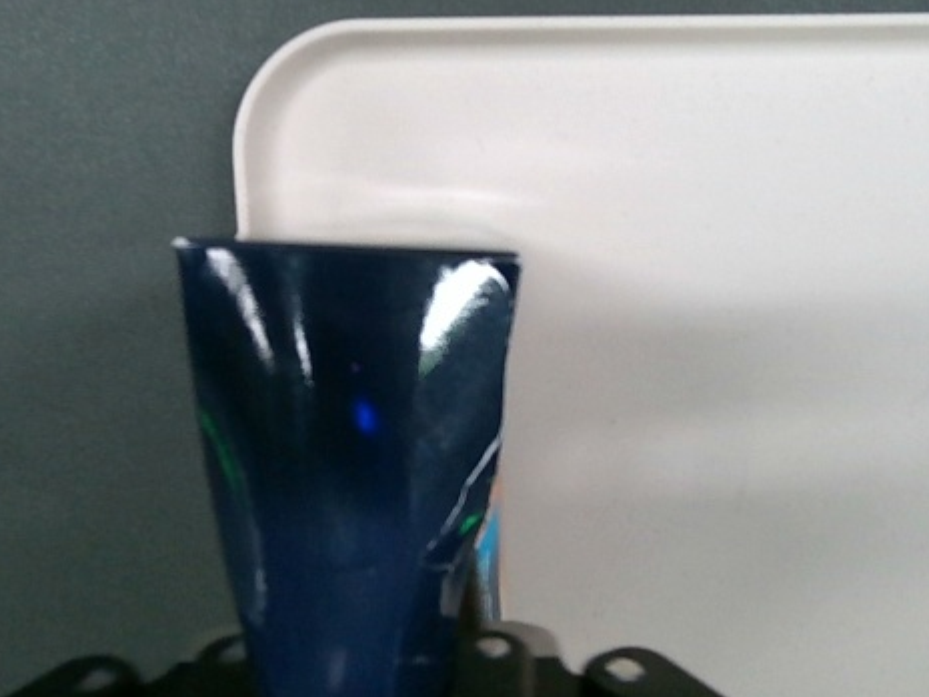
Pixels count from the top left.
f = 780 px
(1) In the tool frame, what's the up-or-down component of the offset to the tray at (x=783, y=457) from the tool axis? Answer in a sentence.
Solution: Jog 0.013 m up.
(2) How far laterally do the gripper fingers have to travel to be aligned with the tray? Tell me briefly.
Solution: About 0.103 m right, I think.
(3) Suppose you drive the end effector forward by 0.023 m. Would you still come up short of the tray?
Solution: yep
